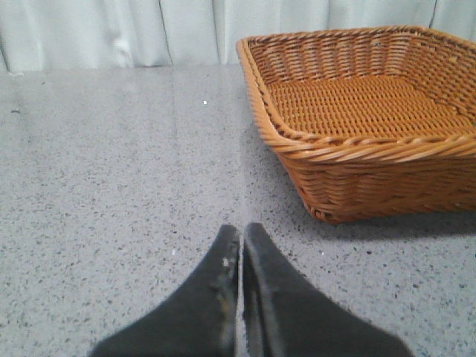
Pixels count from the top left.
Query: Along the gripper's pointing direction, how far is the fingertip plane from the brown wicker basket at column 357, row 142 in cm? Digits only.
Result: 7.8
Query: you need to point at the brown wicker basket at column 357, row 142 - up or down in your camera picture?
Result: up
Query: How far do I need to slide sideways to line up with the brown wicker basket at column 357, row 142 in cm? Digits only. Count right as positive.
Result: 6.1
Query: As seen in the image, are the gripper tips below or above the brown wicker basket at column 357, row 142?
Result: below
